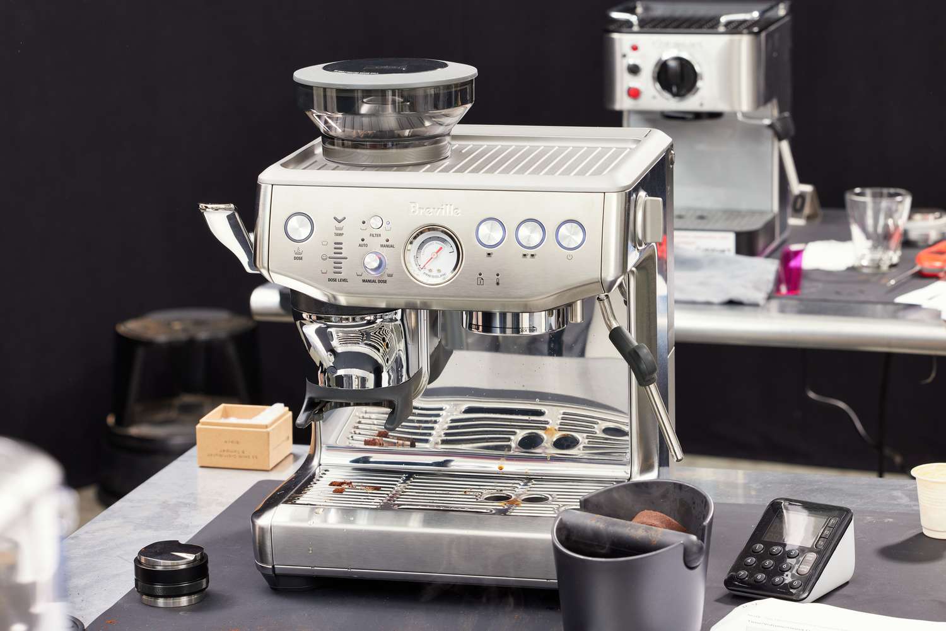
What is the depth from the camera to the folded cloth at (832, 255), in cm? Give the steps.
Opposite edges: (802, 257), (856, 257)
Real span across the line of sight ≈ 10.7 cm
Span in pixels = 856 - 802 = 54 px
Focal length ≈ 2140 px
Depth = focal length × real span / span in pixels = 2140 × 10.7 / 54 = 424.0 cm
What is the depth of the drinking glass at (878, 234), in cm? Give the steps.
Opposite edges: (878, 187), (878, 272)
Real span across the line of sight ≈ 16.5 cm
Span in pixels = 272 - 187 = 85 px
Depth = focal length × real span / span in pixels = 2140 × 16.5 / 85 = 415.4 cm
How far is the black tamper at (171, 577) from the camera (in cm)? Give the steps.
Opposite edges: (134, 573), (209, 573)
Real span across the line of sight ≈ 7.1 cm
Span in pixels = 209 - 134 = 75 px
Depth = focal length × real span / span in pixels = 2140 × 7.1 / 75 = 202.6 cm
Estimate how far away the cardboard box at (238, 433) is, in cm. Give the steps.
Opposite edges: (196, 437), (292, 437)
Real span across the line of sight ≈ 11.8 cm
Span in pixels = 292 - 196 = 96 px
Depth = focal length × real span / span in pixels = 2140 × 11.8 / 96 = 263.0 cm
